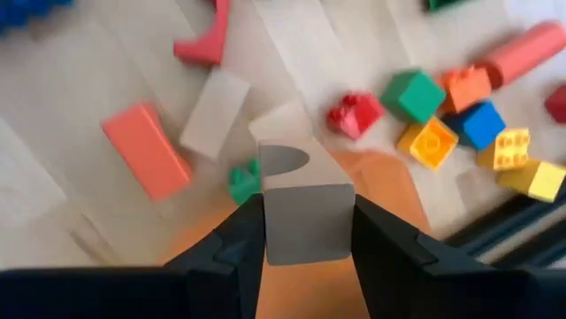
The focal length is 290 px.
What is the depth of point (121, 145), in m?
0.185
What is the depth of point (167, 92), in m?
0.210
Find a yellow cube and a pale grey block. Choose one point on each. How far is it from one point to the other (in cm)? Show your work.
Yellow cube: at (535, 180), depth ≈ 24.6 cm
Pale grey block: at (309, 193), depth ≈ 9.0 cm
Difference in the image plane ≈ 21.0 cm
Depth difference = 24.6 - 9.0 = 15.6 cm
Total distance = sqrt(difference in the image plane^2 + depth difference^2) = sqrt(21.0^2 + 15.6^2) = 26.2 cm
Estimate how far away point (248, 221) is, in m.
0.077
